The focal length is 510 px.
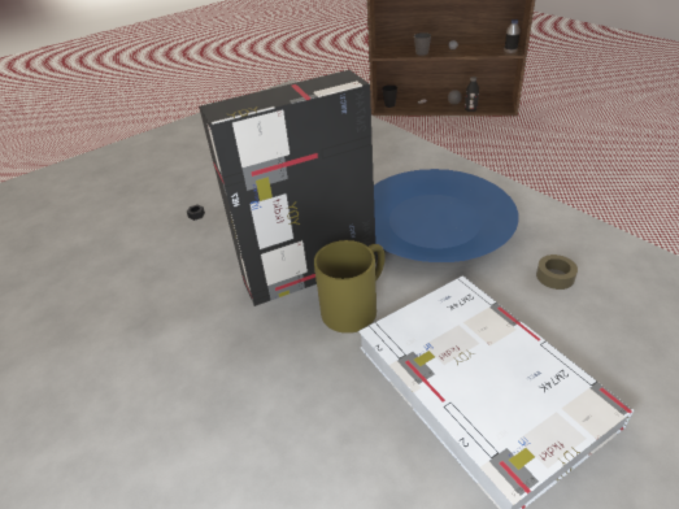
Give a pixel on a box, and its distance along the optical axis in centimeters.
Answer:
(294, 175), 61.0 centimeters

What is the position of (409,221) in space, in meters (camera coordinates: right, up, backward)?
(0.112, 0.053, -0.822)

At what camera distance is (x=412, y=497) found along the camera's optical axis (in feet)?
1.635

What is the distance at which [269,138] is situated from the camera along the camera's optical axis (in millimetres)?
568

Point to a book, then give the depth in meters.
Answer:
[493, 392], 0.543 meters

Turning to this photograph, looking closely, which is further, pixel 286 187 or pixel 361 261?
pixel 361 261

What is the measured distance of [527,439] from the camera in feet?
1.647

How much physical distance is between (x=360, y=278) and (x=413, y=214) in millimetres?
266

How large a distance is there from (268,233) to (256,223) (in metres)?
0.022

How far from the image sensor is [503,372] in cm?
56.2

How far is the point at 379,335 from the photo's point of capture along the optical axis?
612 millimetres

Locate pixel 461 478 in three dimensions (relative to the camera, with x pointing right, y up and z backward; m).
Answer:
(0.118, -0.217, -0.509)

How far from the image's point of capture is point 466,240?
77.5cm

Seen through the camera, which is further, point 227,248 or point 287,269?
point 227,248

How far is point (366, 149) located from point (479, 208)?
0.928ft

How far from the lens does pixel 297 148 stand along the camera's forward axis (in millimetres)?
591

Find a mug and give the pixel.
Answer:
[349,295]

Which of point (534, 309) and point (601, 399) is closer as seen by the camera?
point (601, 399)

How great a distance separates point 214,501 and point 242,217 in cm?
30.5

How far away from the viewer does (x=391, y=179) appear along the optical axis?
889 mm
